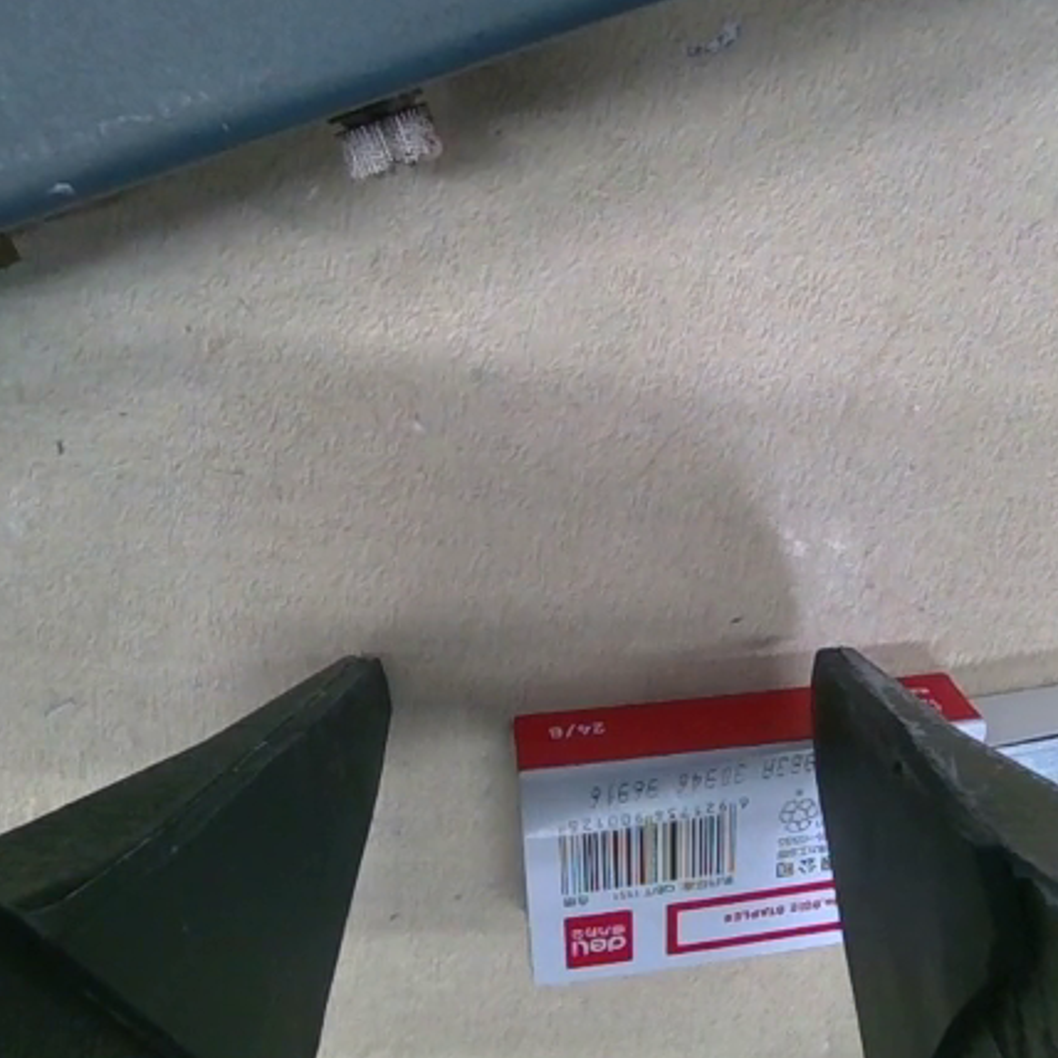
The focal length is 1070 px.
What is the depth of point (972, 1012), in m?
0.077
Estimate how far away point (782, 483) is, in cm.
15.2
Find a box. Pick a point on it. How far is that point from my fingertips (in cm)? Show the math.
Where the fingertips would meet: at (598, 672), depth ~ 14.8 cm
Box: at (678, 871), depth ~ 15.3 cm
Forward = object depth - fingertip depth = 15.3 - 14.8 = 0.5 cm
Right of the fingertips ~ 1.1 cm
Down from the fingertips ~ 3.0 cm
Straight-line distance = sqrt(forward**2 + right**2 + down**2) = sqrt(0.5**2 + 1.1**2 + 3.0**2) = 3.2 cm
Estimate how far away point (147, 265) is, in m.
0.127
